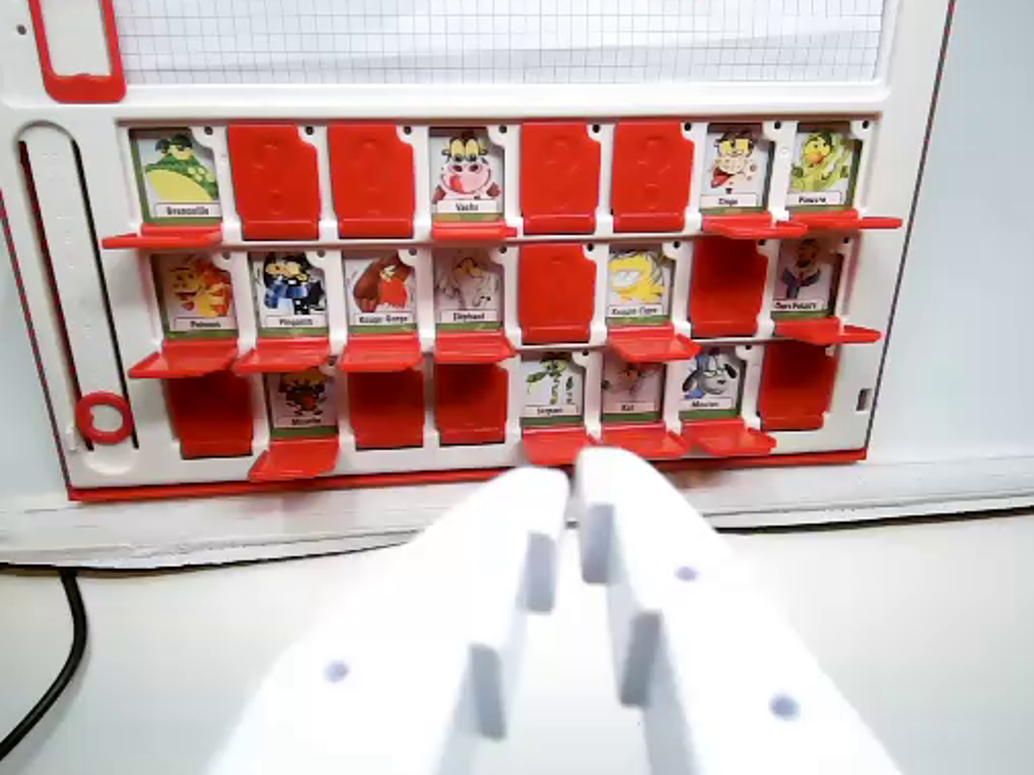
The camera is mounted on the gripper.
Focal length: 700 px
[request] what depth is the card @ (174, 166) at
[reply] About 23.0 centimetres
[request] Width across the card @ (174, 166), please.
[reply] About 2.5 centimetres
